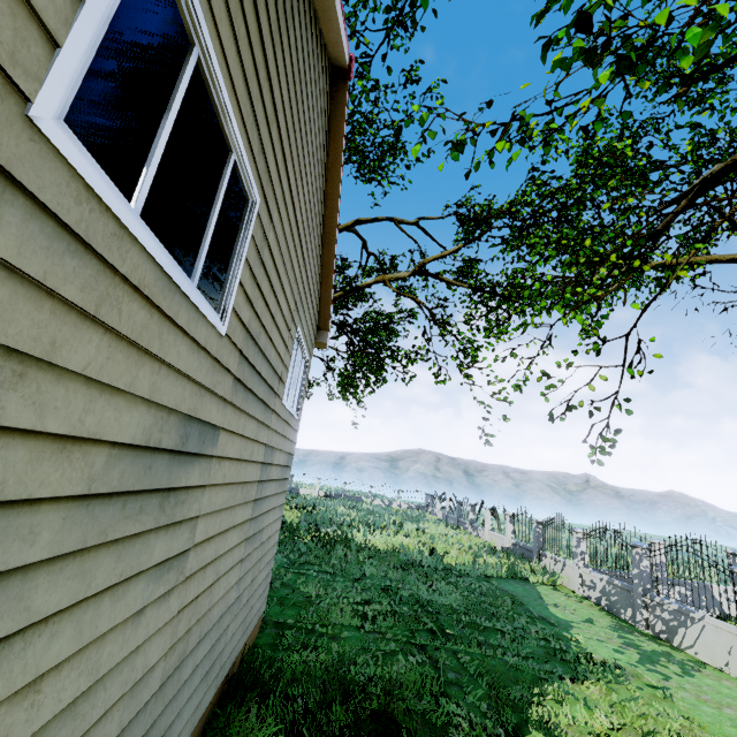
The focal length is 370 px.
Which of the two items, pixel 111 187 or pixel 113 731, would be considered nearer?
pixel 111 187

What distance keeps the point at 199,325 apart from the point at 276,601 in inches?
340

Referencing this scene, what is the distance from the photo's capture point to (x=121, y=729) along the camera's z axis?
235 cm

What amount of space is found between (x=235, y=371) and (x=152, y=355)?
55.3 inches

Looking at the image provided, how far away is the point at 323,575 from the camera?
11.6 m

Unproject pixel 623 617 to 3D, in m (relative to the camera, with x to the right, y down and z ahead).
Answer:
(8.23, 8.04, 11.89)

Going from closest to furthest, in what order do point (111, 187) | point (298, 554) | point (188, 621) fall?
point (111, 187) < point (188, 621) < point (298, 554)

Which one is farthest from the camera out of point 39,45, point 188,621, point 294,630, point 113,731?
point 294,630

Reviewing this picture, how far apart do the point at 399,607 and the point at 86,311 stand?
1018 centimetres

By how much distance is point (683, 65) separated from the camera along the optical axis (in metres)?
3.32

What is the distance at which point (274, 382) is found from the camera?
524 cm

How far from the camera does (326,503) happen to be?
31516 mm

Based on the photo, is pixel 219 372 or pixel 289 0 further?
pixel 289 0

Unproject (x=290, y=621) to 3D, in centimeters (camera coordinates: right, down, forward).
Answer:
(-162, 525, 766)

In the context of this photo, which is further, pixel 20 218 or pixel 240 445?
pixel 240 445

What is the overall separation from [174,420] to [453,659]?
25.1 ft

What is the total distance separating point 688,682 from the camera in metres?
7.63

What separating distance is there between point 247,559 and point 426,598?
303 inches

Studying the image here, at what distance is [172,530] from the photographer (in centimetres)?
268

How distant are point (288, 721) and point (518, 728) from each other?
326 cm

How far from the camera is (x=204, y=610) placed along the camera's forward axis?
363 centimetres

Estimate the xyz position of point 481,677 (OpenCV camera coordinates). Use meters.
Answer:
(2.03, 5.53, 6.59)

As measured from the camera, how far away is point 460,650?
7605 millimetres
